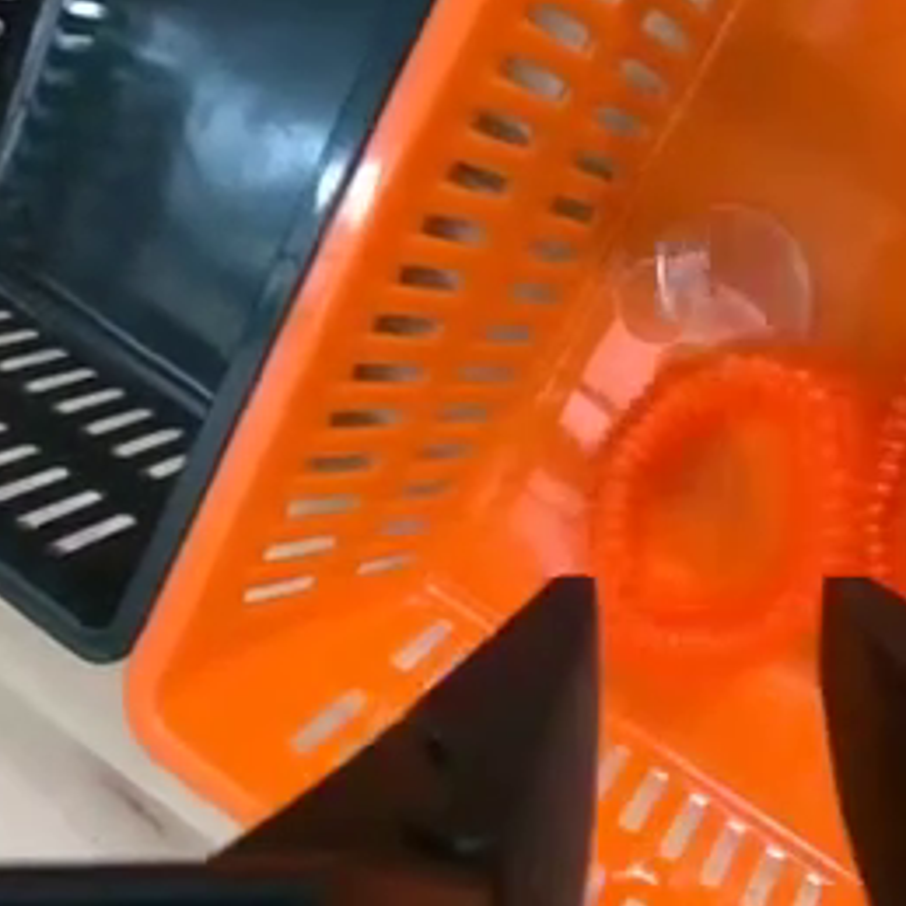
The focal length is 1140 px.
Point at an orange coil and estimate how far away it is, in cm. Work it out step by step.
Position in the image: (694, 617)
Opposite edges: (705, 666), (744, 350)
Span in the image = sqrt((744 - 705)^2 + (666 - 350)^2) = 318 px
True span ≈ 4.9 cm
Distance from the camera = focal length * true span / span in the image = 1140 * 4.9 / 318 = 17.6 cm
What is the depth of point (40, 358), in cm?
19.7
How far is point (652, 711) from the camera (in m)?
0.184
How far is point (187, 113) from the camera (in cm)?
19.7
